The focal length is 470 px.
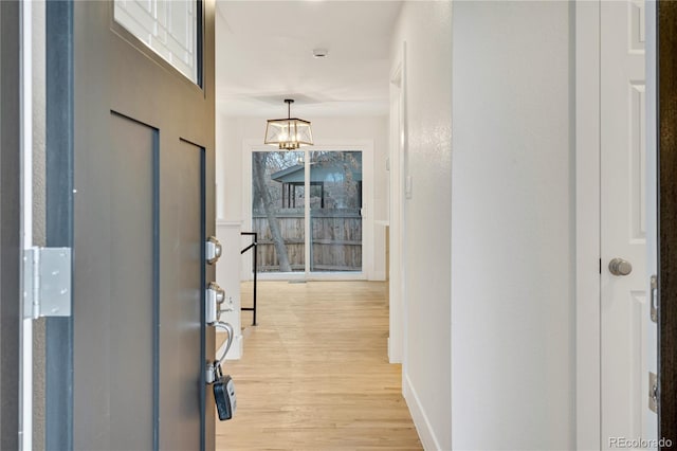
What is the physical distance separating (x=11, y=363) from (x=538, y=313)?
63.8 inches

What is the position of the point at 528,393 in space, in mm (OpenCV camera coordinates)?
(696, 615, 1720)

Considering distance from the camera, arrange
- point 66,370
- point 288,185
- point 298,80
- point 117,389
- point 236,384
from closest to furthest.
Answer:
point 66,370 → point 117,389 → point 236,384 → point 298,80 → point 288,185

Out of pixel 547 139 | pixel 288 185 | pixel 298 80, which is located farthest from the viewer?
pixel 288 185

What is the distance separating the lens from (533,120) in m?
1.72

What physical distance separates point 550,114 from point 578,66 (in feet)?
0.64

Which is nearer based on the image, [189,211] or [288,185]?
[189,211]

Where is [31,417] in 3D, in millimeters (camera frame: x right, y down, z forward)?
(-393, 246, 600)

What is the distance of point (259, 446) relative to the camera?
2.27 metres

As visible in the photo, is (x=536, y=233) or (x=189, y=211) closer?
(x=189, y=211)

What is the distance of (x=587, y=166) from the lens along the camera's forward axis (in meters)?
1.70

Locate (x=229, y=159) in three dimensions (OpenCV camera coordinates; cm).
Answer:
(-174, -105, 747)

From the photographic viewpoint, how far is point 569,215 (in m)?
1.71

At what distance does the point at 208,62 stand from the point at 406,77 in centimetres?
183

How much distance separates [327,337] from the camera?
419cm

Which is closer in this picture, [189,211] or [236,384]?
[189,211]

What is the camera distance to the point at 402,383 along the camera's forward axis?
294 centimetres

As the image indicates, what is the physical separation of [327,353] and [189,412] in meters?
2.69

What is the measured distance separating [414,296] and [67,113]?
7.21 feet

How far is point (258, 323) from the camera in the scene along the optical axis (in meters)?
4.69

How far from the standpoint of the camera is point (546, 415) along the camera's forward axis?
1.72m

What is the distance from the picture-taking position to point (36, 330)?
1.99ft

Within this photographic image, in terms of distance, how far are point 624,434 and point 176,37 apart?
1972 millimetres
